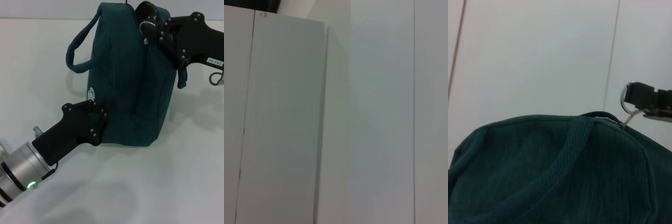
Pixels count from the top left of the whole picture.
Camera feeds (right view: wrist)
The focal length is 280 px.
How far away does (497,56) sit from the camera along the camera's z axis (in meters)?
0.48

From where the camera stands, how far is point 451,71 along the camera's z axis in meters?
0.43

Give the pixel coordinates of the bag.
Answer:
[558,172]

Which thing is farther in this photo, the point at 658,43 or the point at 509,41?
the point at 658,43

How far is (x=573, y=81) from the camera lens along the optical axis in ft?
2.01

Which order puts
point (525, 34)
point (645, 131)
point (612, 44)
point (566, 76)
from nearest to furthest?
point (525, 34), point (566, 76), point (612, 44), point (645, 131)

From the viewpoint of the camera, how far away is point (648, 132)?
2.811ft

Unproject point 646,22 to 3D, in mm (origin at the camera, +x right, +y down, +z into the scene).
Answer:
(240, -250, 798)

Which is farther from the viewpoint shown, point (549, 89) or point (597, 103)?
point (597, 103)

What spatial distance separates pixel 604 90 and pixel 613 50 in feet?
0.34

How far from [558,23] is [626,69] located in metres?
0.26

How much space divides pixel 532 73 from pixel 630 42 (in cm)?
34.2

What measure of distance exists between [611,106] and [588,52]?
158 mm

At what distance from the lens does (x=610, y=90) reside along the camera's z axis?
0.71 meters

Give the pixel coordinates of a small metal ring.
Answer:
(626,103)

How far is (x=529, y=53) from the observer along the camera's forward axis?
1.729ft

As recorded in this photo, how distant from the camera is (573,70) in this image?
2.002 ft

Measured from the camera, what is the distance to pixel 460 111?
0.44m

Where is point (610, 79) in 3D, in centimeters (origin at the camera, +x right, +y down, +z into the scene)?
(12.7, -8.1, 70.6)
